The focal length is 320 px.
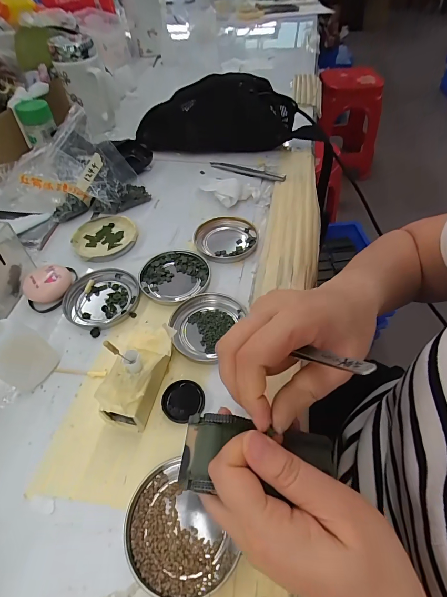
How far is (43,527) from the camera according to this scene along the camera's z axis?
0.222 meters

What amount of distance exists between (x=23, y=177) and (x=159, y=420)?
0.404 metres

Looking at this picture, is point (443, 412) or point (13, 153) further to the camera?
point (13, 153)

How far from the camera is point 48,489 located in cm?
23.6

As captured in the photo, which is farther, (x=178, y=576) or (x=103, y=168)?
(x=103, y=168)

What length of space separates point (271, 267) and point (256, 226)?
3.02 inches

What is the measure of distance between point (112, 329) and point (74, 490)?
0.142 metres

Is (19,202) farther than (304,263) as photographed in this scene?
Yes

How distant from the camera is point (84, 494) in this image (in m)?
0.233

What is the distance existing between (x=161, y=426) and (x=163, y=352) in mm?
60

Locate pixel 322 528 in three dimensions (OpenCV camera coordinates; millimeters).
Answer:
(48, 112, 155)

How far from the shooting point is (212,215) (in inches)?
17.16

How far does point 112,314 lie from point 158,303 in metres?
0.049

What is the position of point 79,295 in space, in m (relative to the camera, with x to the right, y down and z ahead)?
(-0.164, -0.004, 0.360)

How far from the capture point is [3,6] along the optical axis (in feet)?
2.139

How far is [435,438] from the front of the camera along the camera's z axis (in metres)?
0.213

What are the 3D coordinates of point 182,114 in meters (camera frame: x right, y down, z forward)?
(-0.070, -0.314, 0.542)

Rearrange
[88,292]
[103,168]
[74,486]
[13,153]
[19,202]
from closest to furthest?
[74,486] → [88,292] → [103,168] → [19,202] → [13,153]

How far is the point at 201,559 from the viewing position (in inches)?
8.12

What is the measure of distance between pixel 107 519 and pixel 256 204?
1.285 ft

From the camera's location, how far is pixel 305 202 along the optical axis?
0.445 metres

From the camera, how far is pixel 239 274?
366 millimetres

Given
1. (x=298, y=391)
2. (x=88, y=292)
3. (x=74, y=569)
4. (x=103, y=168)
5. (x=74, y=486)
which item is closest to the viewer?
(x=298, y=391)
